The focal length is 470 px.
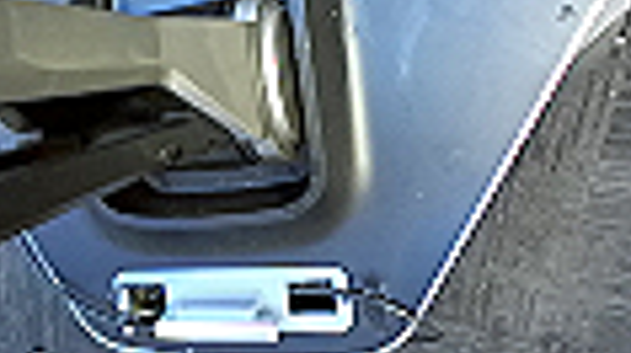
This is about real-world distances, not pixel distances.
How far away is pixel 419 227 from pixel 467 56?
0.448 feet

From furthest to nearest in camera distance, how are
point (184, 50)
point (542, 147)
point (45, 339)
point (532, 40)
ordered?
point (45, 339), point (542, 147), point (532, 40), point (184, 50)

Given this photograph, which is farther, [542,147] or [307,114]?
[542,147]

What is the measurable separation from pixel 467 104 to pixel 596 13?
0.332ft

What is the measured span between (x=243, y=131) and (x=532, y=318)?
1.908 ft

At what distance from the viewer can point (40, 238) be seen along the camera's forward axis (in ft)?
1.53

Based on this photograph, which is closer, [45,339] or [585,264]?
[585,264]

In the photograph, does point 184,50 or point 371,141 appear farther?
point 371,141

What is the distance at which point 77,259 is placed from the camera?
458mm

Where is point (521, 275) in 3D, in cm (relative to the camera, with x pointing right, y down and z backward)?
(28.3, 13.7, -68.6)

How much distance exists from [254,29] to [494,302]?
0.57 metres

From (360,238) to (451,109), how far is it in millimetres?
125

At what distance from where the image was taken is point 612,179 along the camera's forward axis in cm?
62.6

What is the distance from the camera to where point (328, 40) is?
14.74 inches

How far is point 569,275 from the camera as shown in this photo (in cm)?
67.2

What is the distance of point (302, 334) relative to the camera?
1.367 feet

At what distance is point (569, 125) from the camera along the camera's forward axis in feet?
2.04

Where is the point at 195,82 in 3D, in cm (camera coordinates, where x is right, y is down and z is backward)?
(-6.5, -5.0, -24.5)

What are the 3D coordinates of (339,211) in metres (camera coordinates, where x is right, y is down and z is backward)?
(0.019, 0.029, -0.394)

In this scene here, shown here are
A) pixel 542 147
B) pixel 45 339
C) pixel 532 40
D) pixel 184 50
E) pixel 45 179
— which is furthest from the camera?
pixel 45 339

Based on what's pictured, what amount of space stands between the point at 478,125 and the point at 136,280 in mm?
336

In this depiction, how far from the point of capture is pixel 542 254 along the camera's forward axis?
0.67m

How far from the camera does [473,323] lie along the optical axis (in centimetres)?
72.0
